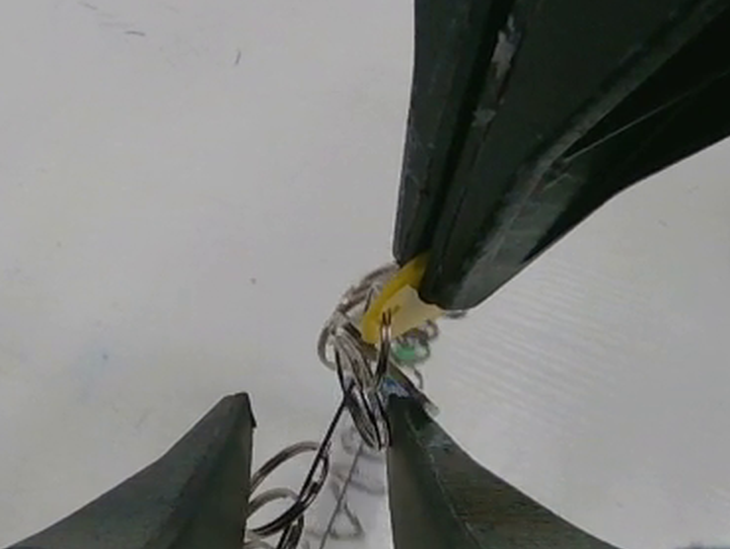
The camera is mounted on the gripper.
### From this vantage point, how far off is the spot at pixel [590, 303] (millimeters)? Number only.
372

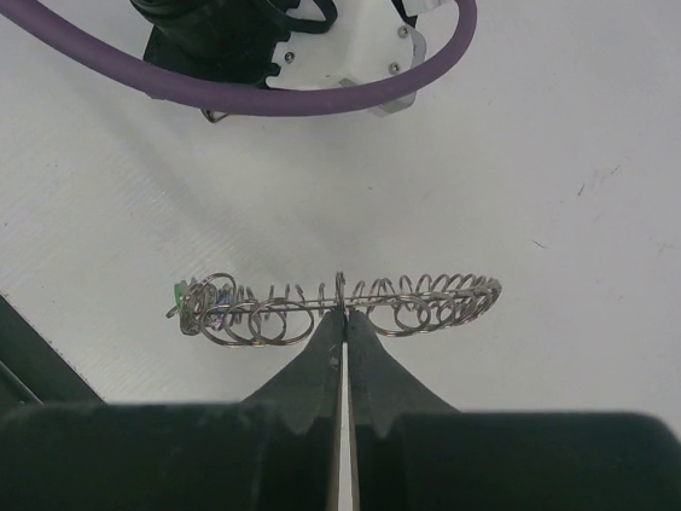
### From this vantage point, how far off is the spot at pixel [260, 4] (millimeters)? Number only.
232

